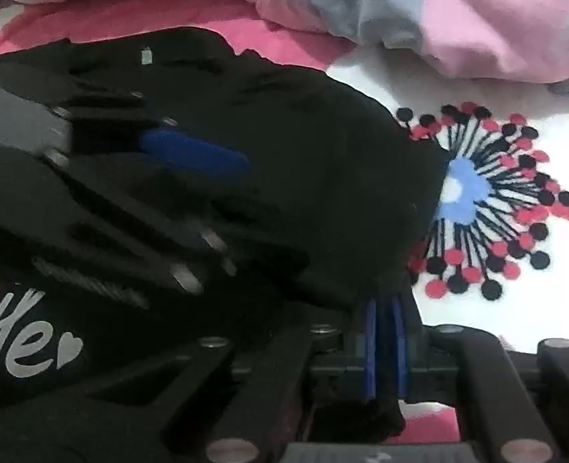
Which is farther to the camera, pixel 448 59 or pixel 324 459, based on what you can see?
pixel 448 59

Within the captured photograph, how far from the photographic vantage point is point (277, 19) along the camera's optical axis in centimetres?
35.7

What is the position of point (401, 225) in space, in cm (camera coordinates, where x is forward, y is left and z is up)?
(22.3, -5.3, 0.3)

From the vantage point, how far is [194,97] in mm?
305

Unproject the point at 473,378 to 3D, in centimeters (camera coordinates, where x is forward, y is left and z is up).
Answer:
(7.5, -3.0, -2.4)

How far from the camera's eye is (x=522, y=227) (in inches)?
8.94

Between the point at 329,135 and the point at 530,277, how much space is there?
12.3cm

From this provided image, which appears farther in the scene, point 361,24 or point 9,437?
point 361,24

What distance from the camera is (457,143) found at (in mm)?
264

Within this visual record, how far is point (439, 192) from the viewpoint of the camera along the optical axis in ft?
0.781

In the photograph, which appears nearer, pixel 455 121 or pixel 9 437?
pixel 9 437

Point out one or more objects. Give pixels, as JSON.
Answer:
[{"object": "black garment", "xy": [303, 152]}]

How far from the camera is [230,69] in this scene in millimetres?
312

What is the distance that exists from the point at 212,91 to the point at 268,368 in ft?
0.820

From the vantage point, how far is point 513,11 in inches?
8.46

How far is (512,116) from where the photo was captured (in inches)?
10.52

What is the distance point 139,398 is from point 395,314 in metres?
0.063

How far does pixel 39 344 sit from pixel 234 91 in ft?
0.604
